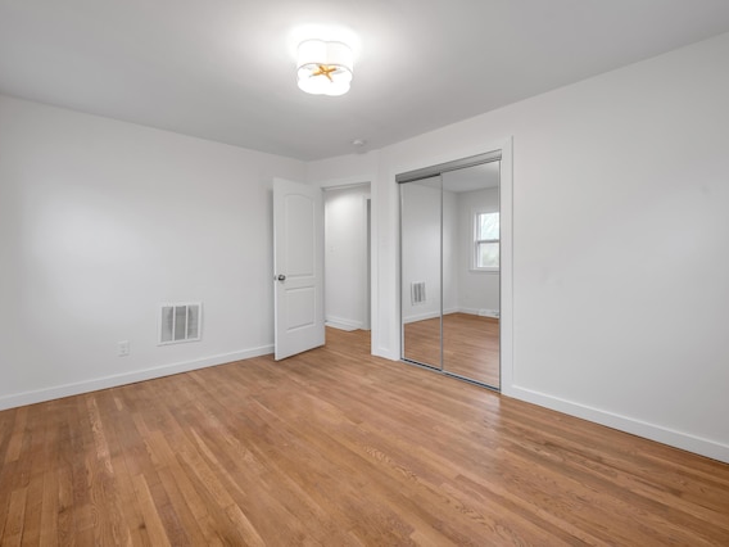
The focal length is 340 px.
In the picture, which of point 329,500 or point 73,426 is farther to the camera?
point 73,426

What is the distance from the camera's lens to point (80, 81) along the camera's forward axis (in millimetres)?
2374

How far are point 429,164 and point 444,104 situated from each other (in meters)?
0.69

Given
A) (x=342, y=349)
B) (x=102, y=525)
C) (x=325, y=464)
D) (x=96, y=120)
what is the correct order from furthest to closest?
(x=342, y=349) → (x=96, y=120) → (x=325, y=464) → (x=102, y=525)

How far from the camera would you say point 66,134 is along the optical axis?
9.26 ft

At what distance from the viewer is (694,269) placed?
205cm

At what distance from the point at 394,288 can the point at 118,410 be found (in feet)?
8.98

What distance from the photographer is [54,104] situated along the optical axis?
8.97 feet

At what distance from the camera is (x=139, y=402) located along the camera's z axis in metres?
2.76

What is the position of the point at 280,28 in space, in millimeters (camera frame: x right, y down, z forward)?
(-462, -1339, 1838)

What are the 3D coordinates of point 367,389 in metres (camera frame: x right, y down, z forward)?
(0.03, 1.05, 3.04)

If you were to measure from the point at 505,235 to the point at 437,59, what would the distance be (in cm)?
147

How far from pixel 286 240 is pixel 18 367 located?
252cm

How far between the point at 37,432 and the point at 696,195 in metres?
4.50

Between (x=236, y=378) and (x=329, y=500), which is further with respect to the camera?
(x=236, y=378)

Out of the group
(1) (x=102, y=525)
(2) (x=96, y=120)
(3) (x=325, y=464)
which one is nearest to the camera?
(1) (x=102, y=525)

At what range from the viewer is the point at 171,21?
1.77m

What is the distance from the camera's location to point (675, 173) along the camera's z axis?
82.7 inches

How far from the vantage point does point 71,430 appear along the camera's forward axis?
2292mm

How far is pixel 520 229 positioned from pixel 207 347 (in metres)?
3.35

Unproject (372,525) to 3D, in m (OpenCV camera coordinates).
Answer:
(0.04, 1.12, 1.49)

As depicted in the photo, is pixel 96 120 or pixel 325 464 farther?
pixel 96 120

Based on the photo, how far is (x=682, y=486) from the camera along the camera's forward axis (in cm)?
176
